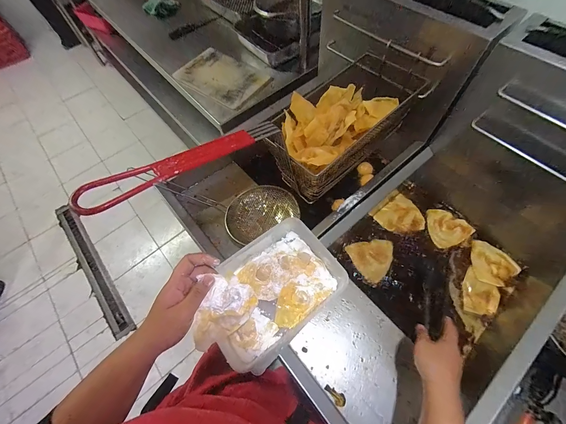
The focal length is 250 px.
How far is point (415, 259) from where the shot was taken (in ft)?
2.12

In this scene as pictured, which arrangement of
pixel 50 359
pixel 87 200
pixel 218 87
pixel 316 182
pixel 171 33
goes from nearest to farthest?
pixel 87 200 → pixel 316 182 → pixel 218 87 → pixel 171 33 → pixel 50 359

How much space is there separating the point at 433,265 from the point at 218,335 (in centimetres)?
55.8

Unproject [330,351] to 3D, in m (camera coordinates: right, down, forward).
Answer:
(0.099, 0.289, 0.513)

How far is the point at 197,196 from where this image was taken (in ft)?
2.29

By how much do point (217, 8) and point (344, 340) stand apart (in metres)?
1.28

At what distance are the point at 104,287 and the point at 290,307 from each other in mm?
1372

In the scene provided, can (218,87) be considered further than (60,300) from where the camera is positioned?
No

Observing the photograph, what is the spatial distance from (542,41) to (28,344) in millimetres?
2125

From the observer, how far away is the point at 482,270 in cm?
61.8

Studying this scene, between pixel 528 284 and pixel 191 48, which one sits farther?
pixel 191 48

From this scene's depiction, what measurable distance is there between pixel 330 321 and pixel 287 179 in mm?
330

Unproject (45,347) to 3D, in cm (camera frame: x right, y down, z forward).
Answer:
(-118.7, 68.0, 123.5)

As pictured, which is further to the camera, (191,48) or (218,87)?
(191,48)

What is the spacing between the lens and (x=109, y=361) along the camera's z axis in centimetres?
29.9

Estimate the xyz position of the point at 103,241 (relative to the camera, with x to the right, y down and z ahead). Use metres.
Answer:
(-1.063, 0.176, 1.464)

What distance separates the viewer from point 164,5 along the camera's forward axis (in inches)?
42.12

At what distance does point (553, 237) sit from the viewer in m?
0.56

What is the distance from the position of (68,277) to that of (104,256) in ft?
0.67

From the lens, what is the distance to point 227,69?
2.835 feet

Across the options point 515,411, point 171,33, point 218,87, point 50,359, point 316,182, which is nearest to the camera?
point 316,182

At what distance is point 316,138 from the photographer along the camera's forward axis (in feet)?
1.70

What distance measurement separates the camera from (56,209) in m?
1.51
